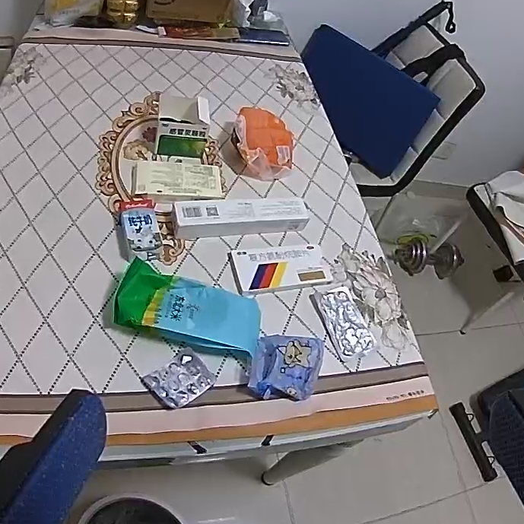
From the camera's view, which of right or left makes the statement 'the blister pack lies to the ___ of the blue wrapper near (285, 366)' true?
Left
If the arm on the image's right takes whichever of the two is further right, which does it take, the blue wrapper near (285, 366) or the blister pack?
The blue wrapper
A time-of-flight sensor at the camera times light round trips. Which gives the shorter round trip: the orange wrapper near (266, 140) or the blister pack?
The blister pack
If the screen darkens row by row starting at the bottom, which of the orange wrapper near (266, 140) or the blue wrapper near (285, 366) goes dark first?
The blue wrapper
